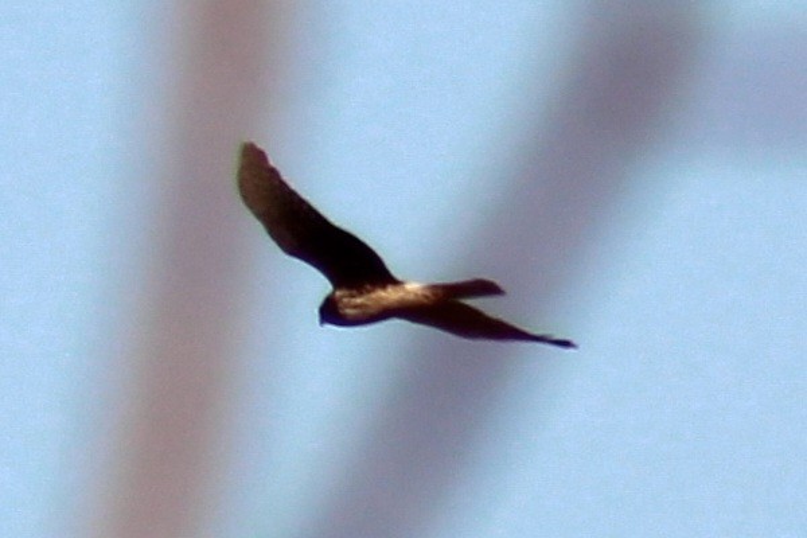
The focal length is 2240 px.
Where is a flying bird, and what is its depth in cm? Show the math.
Pixel: (365, 266)
Edges: (238, 186), (572, 347)
Apparent size = √((572 − 238)² + (347 − 186)²) = 371 px
Real size ≈ 74.0 cm
Depth = focal length × real size ÷ apparent size = 2240 × 74.0 ÷ 371 = 446.8 cm
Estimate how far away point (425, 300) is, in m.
4.417
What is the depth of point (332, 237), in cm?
448.0
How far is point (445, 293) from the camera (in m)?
4.484
